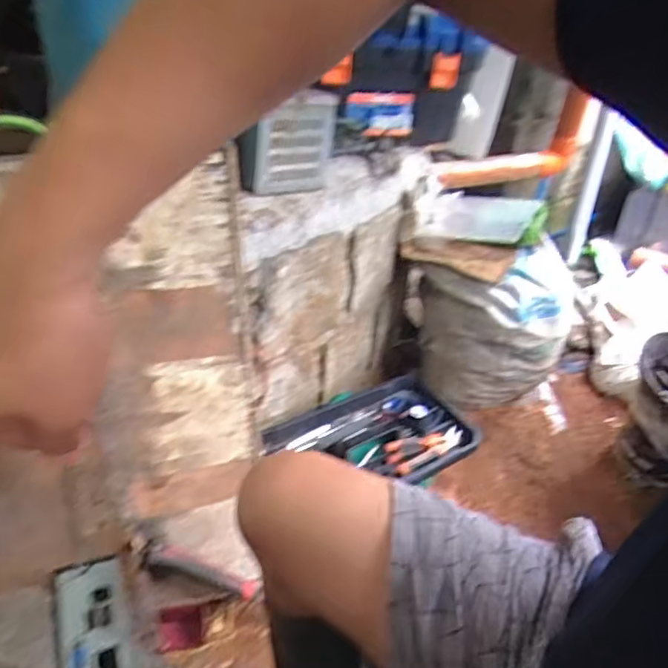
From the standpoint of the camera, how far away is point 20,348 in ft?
0.757

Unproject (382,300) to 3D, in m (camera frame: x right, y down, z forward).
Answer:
(0.113, -0.077, 1.348)

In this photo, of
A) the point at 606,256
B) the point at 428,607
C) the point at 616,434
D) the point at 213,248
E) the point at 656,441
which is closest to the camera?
the point at 428,607

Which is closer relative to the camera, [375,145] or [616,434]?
[375,145]

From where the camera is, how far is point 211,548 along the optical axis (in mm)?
878

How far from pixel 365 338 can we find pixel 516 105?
38.21 inches

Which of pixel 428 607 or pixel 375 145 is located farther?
pixel 375 145

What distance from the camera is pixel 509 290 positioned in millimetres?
1233

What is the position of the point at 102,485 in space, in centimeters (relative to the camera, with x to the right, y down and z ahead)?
(-31.2, 20.5, 78.4)

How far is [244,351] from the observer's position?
832 mm

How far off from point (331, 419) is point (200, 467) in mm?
355

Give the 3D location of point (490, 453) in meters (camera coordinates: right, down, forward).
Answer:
(0.344, 0.264, 1.278)

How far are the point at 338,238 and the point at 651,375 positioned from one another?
69.8 cm

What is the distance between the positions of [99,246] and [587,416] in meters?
1.374

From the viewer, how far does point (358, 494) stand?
1.723 feet

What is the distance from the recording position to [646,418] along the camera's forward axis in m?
1.133

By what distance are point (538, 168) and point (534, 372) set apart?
2.916 ft

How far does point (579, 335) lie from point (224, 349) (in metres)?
1.183

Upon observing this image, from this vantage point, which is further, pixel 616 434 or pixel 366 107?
pixel 616 434

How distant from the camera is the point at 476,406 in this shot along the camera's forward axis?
136.8 cm

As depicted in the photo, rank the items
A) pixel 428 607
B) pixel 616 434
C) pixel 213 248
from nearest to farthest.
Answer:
pixel 428 607, pixel 213 248, pixel 616 434

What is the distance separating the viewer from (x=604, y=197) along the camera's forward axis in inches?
95.89

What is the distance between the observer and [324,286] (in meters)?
1.063
